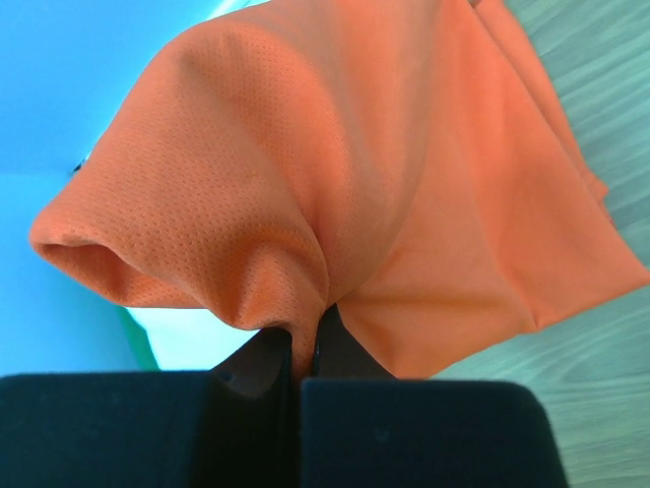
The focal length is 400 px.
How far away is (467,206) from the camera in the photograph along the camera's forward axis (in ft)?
0.660

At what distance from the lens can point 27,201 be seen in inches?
15.16

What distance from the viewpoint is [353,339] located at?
9.7 centimetres

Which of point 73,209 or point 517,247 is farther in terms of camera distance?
point 517,247

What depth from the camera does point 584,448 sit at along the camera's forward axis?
9.51 inches

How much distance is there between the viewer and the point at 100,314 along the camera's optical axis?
39.0cm

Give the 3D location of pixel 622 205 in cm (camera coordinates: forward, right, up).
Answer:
(21.4, 16.0, 2.3)

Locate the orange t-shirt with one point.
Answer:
(406, 183)

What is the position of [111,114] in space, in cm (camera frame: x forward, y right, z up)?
(37.8, -20.8, 12.9)

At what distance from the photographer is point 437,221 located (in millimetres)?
195

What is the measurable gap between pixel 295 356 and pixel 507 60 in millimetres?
196

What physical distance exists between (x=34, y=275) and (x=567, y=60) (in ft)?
1.459

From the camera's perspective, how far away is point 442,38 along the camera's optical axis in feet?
0.665

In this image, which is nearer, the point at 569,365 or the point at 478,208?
the point at 478,208

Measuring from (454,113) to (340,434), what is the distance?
0.672 feet

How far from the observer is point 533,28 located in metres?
0.218

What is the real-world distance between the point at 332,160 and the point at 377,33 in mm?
91

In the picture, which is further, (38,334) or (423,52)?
(38,334)
